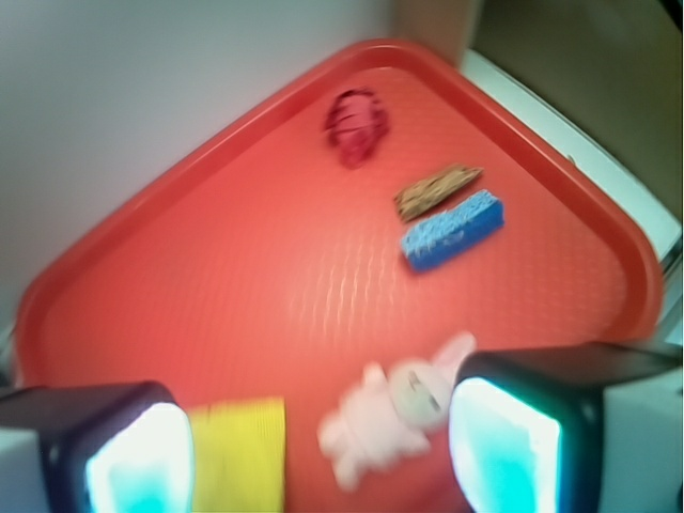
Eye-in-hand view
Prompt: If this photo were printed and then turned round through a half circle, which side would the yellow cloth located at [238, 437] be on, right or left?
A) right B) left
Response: A

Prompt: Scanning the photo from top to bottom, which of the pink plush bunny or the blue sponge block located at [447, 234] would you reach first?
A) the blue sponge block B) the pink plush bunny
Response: A

